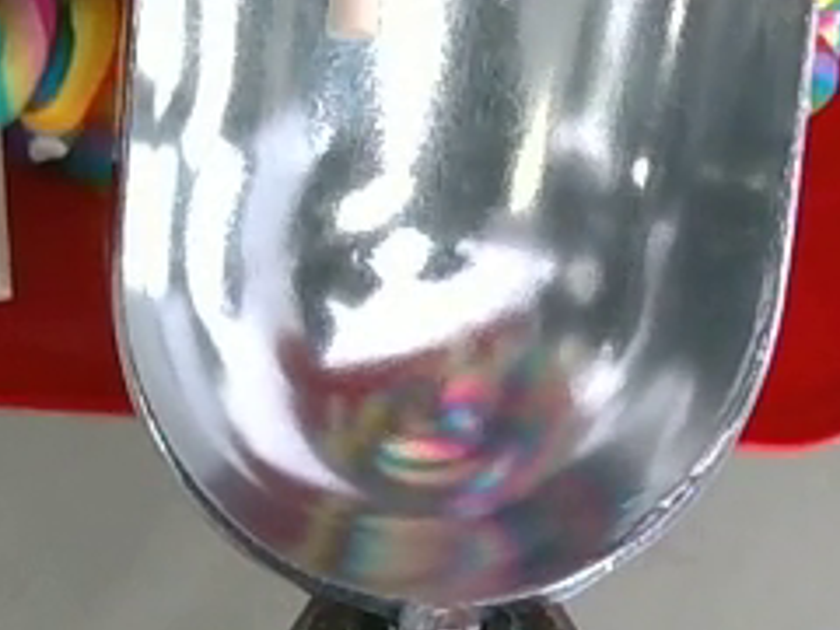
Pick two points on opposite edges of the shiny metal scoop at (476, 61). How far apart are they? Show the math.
Physical size ≈ 5.8 cm
Opposite edges: (132, 30), (801, 92)
Apparent size = √((801 − 132)² + (92 − 30)²) = 672 px
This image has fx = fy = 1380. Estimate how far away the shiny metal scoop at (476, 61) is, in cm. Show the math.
Depth = focal length × physical size ÷ apparent size = 1380 × 5.8 ÷ 672 = 11.9 cm
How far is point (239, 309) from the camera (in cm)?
11.4
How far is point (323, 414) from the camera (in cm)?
11.7
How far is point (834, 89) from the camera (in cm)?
22.7
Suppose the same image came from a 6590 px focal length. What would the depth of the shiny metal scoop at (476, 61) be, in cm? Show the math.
Depth = focal length × physical size ÷ apparent size = 6590 × 5.8 ÷ 672 = 56.9 cm
